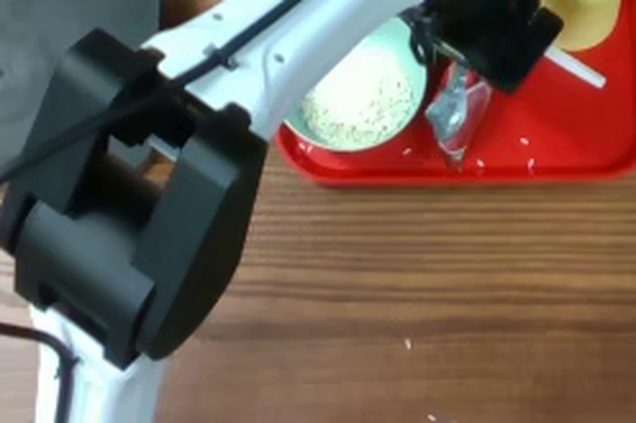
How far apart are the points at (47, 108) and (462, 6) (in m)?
0.318
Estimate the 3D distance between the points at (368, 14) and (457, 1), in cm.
16.7
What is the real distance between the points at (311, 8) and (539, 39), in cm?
29.6
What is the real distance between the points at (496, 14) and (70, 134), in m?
0.360
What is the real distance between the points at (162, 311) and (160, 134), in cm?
7.7
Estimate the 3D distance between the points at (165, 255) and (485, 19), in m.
0.351
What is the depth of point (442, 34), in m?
0.780
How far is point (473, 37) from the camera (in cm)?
77.6
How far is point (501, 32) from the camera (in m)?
0.774
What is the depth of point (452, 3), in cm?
72.9
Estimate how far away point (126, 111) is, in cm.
51.5
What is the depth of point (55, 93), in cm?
47.9
